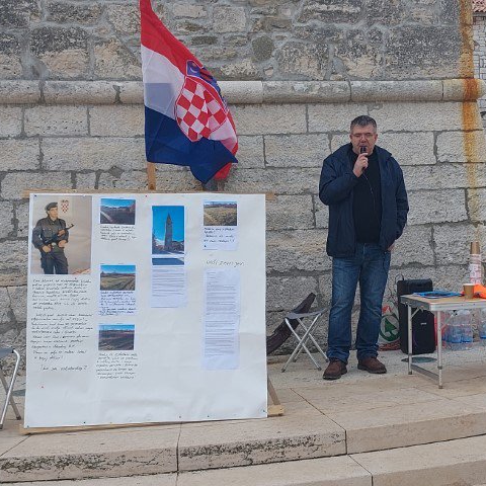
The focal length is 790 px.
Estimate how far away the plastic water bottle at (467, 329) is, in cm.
679.7
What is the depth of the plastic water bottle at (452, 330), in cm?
677.3
